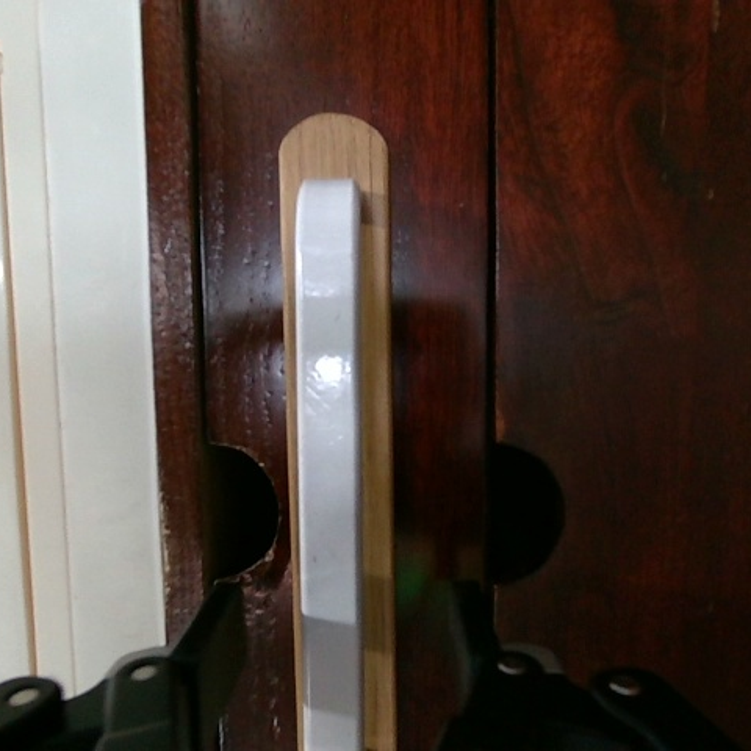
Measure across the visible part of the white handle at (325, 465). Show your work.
Actual size ≈ 1.4 cm
Edge pixels: (298, 465), (361, 465)
Size in the image = 361 - 298 = 63 px
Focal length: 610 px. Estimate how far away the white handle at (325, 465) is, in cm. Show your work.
Distance from the camera = focal length × actual size / size in the image = 610 × 1.4 / 63 = 13.6 cm
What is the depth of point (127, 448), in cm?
17.2
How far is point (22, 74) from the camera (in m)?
0.161
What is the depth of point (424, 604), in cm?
17.1
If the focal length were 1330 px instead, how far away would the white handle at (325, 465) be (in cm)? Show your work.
Distance from the camera = focal length × actual size / size in the image = 1330 × 1.4 / 63 = 29.6 cm
